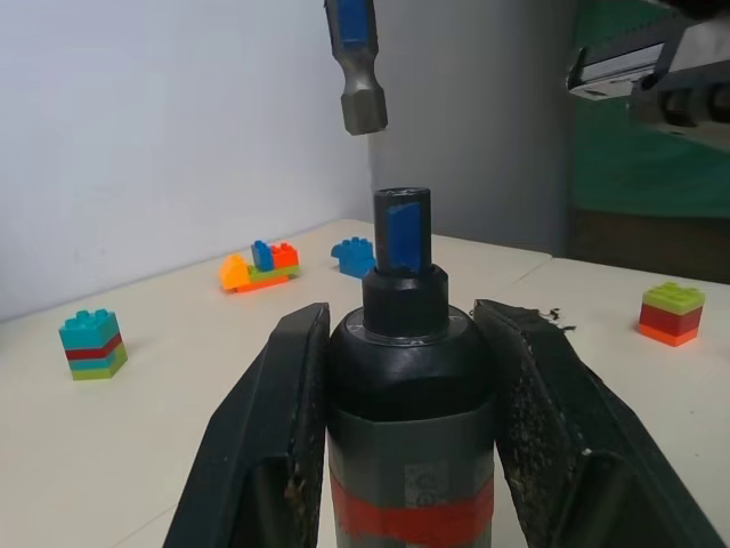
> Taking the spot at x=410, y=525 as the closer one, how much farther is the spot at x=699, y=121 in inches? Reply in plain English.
1.1 in more distance.
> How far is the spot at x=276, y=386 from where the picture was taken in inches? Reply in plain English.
It's about 2.7 in away.
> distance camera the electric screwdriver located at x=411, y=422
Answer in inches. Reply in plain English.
Somewhere near 3.0 in.
